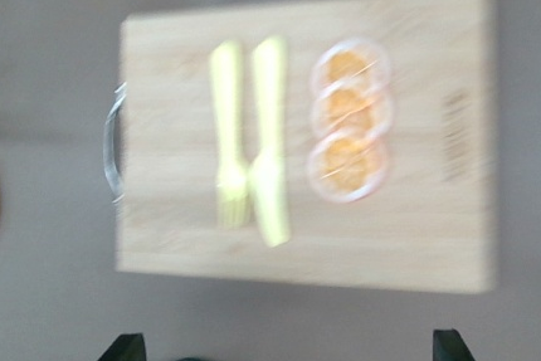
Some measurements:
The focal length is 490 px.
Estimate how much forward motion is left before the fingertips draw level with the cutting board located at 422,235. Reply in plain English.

Roughly 21.4 cm.

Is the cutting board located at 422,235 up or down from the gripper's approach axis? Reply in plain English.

It's down.

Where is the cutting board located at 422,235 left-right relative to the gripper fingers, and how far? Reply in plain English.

I'd say 9.0 cm right.

